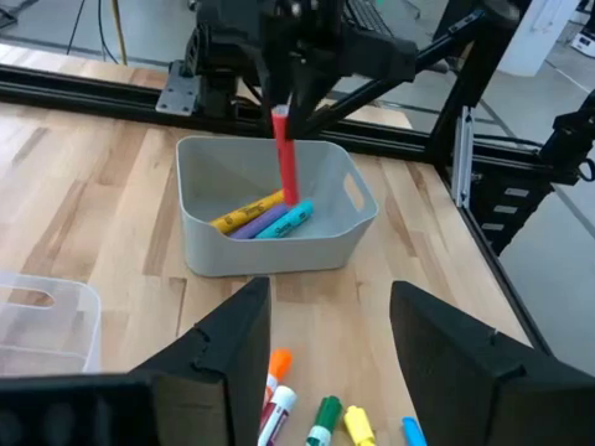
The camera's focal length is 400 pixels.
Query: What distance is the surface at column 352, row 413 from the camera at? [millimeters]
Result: 312 mm
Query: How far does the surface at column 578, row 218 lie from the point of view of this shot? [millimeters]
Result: 2221 mm
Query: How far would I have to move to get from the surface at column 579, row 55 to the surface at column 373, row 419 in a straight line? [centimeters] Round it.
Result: 562 cm
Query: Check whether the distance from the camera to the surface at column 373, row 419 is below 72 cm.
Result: Yes
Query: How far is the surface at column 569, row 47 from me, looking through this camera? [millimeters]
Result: 4597 mm
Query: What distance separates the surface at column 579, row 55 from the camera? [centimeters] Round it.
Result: 450 cm
